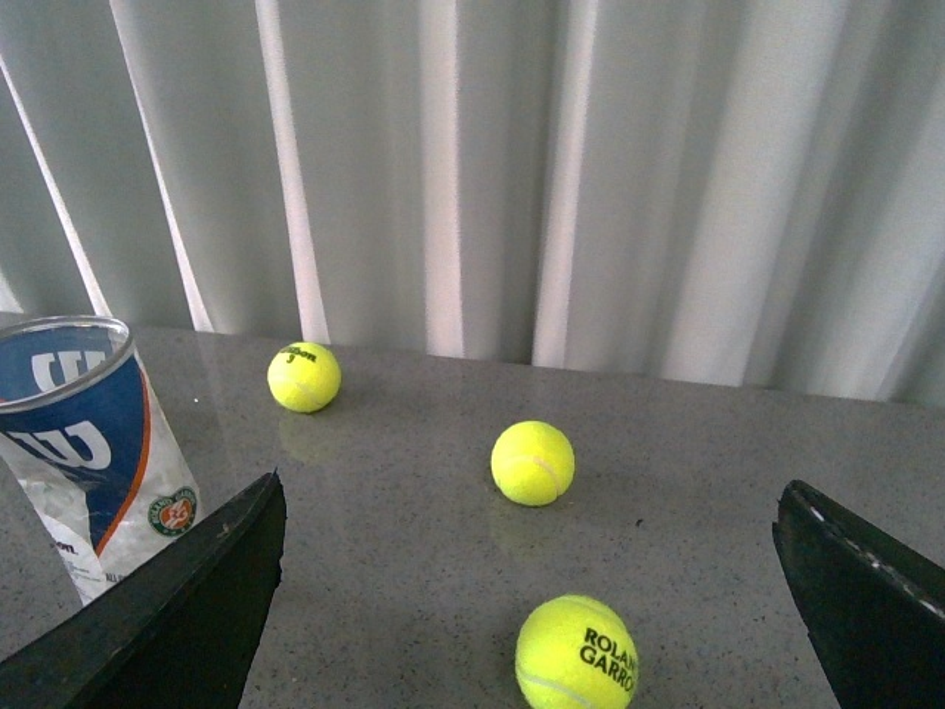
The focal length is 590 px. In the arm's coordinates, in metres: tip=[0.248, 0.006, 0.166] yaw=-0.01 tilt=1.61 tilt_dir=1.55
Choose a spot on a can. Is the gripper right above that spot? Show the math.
Can: at (93, 445)
Going straight down, the gripper lands: below the picture
Offset right in the picture ≈ -0.184 m
Offset up in the picture ≈ 0.142 m
Picture right, in the arm's axes = (cos(yaw), sin(yaw)) = (cos(-0.01), sin(-0.01)) = (1.000, -0.010)
Picture up, in the arm's axes = (-sin(yaw), cos(yaw)) = (0.010, 1.000)
Move = offset right * picture right + offset up * picture up = -0.184 * (1.000, -0.010) + 0.142 * (0.010, 1.000) = (-0.183, 0.144) m
Goal = tip + move = (0.248, 0.006) + (-0.183, 0.144) = (0.065, 0.150) m
Length of the move = sqrt((-0.183)^2 + 0.144^2) = 0.233 m
Lined up (within 0.02 m)? 0.233 >= 0.02, so no
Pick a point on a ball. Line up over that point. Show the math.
Ball: at (576, 653)
Going straight down, the gripper lands: below the picture
Offset right in the picture ≈ 0.042 m
Offset up in the picture ≈ 0.117 m
Picture right, in the arm's axes = (cos(yaw), sin(yaw)) = (cos(-0.01), sin(-0.01)) = (1.000, -0.010)
Picture up, in the arm's axes = (-sin(yaw), cos(yaw)) = (0.010, 1.000)
Move = offset right * picture right + offset up * picture up = 0.042 * (1.000, -0.010) + 0.117 * (0.010, 1.000) = (0.043, 0.117) m
Goal = tip + move = (0.248, 0.006) + (0.043, 0.117) = (0.291, 0.123) m
Length of the move = sqrt(0.043^2 + 0.117^2) = 0.125 m
Lined up before moving (within 0.02 m)? 0.125 >= 0.02, so no
